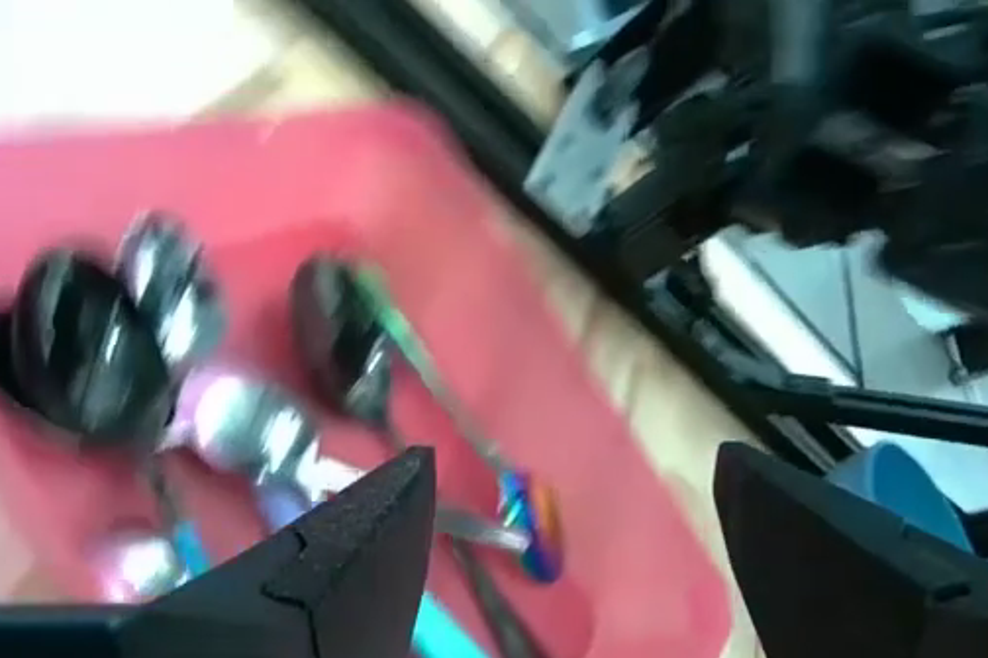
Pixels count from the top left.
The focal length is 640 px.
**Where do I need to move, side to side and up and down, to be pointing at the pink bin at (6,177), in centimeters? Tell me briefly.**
About 14.3 cm to the left and 4.4 cm up.

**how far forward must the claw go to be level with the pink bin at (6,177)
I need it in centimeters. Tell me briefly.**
About 7.1 cm along the axis.

